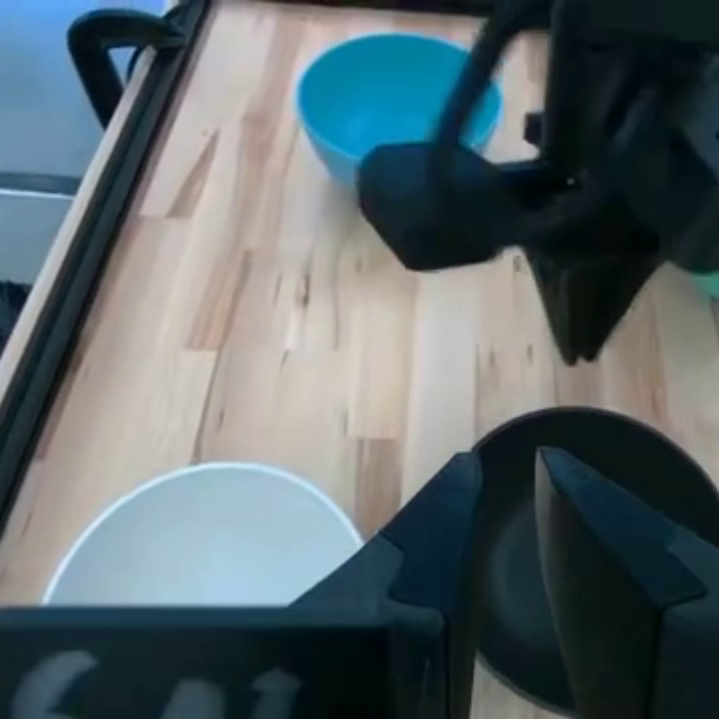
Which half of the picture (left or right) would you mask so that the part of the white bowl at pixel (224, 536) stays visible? Right.
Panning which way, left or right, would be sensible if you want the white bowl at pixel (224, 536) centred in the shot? Left.
